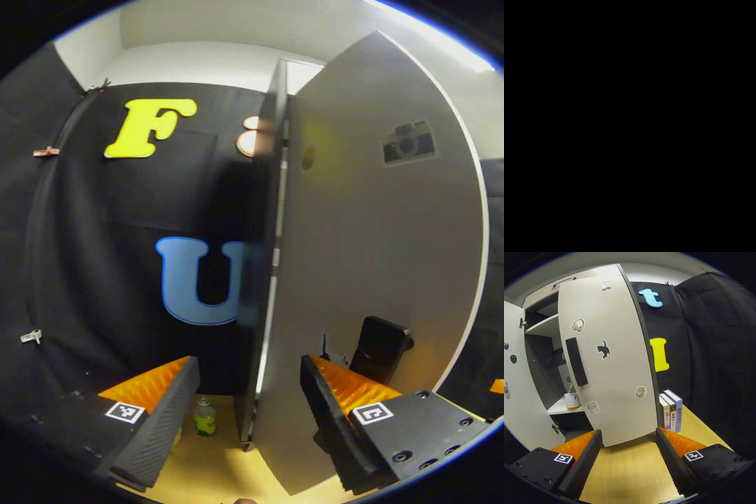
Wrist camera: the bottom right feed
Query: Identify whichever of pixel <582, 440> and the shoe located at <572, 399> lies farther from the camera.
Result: Probably the shoe located at <572, 399>.
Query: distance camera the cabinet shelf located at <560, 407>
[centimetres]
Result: The depth is 42.3 centimetres.
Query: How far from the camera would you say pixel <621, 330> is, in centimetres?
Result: Depth: 30.9 centimetres.
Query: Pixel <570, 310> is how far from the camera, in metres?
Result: Close to 0.239 metres.
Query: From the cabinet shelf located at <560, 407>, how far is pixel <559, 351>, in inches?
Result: 16.1 inches or so.
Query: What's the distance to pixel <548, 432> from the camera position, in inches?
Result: Close to 13.1 inches.
